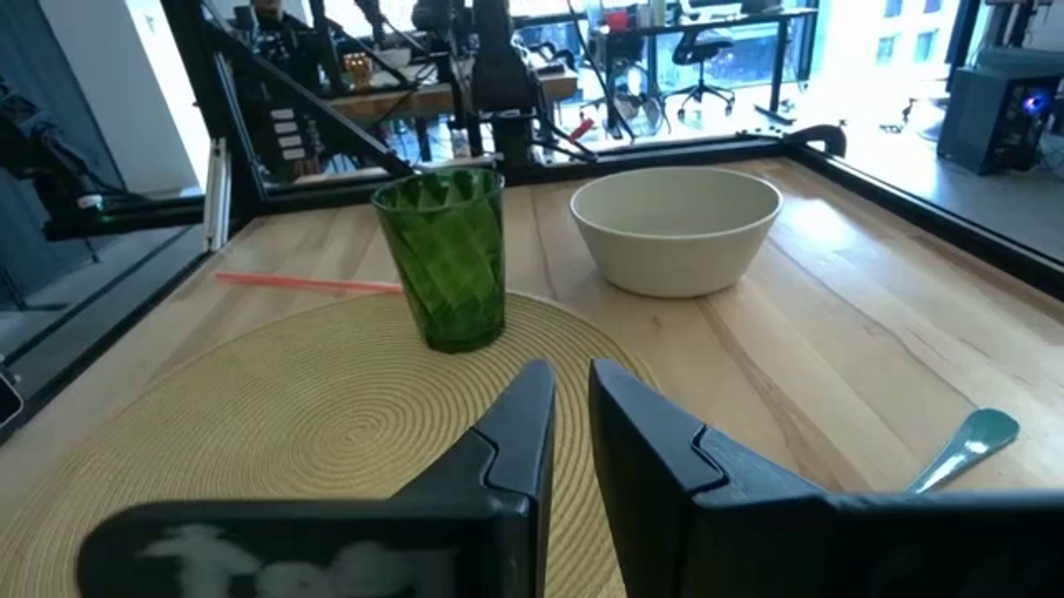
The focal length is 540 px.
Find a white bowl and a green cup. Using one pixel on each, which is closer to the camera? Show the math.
White bowl: at (674, 223), depth ≈ 51.7 cm
Green cup: at (453, 254), depth ≈ 34.5 cm
Depths: 34.5 < 51.7
Closer to the camera: green cup
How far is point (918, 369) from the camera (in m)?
0.327
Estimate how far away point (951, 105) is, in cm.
296.4
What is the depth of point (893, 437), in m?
0.283
